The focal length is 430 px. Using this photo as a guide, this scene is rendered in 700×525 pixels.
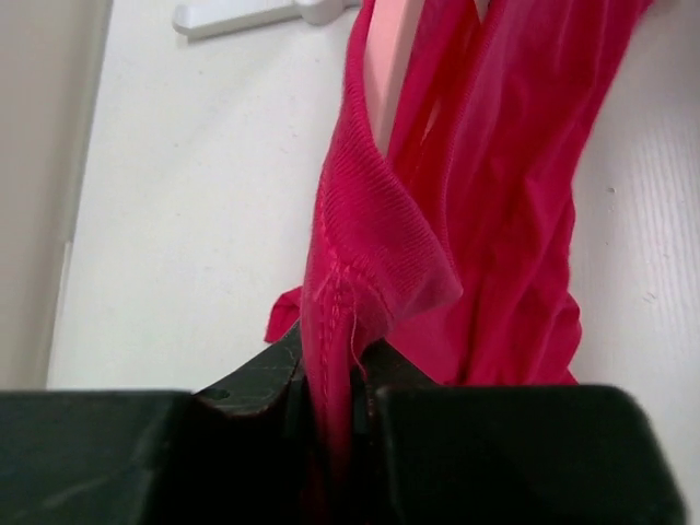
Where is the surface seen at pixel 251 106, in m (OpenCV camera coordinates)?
(-0.111, -0.177, 0.465)

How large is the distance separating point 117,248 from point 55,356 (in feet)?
0.482

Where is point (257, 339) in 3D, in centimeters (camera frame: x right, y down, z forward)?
(-9.1, 6.8, 40.9)

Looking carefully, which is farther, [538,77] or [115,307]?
[115,307]

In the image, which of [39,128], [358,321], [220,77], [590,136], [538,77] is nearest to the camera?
[358,321]

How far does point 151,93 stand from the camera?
0.524 metres

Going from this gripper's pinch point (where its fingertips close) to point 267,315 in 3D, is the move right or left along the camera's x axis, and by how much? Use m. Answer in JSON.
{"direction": "left", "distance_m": 0.076}

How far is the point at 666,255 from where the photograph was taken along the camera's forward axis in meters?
0.306

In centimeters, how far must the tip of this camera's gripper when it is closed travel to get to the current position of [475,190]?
19.2

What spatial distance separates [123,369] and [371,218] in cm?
45.9

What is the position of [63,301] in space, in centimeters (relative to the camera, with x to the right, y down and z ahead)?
(-34.9, 3.9, 51.1)

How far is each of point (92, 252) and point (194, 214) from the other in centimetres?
15.2

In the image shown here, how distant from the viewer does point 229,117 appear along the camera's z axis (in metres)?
0.473

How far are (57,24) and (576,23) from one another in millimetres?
623

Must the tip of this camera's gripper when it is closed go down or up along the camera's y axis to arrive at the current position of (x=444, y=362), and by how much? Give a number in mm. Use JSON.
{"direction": "down", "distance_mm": 46}

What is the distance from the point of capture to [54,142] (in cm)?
54.7

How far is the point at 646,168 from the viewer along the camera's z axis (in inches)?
12.60

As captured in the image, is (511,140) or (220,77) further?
(220,77)

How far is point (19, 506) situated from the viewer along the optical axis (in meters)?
0.028

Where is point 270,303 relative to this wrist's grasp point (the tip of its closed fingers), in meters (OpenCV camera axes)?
(-0.073, 0.017, 0.261)

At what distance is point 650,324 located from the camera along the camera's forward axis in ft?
0.988

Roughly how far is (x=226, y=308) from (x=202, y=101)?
247mm

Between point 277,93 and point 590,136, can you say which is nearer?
point 590,136

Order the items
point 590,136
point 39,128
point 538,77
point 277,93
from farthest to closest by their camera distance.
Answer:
point 39,128 > point 277,93 > point 590,136 > point 538,77

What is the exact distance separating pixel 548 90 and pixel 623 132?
0.268ft

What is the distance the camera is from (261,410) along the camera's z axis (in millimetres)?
65

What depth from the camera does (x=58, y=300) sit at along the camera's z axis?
51.5 centimetres
